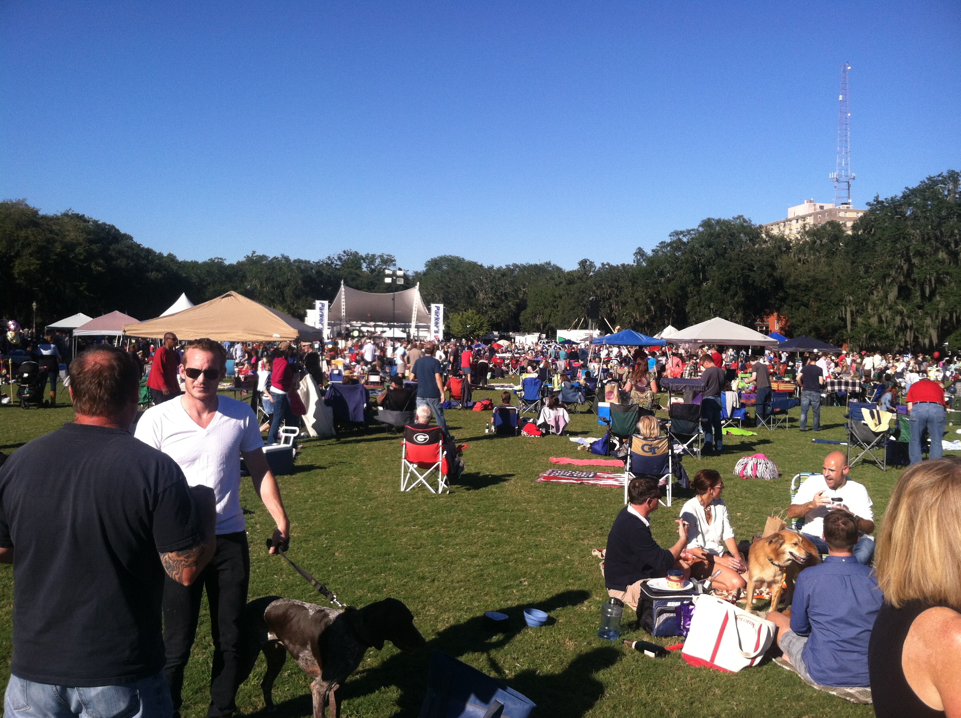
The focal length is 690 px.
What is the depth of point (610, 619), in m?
4.66
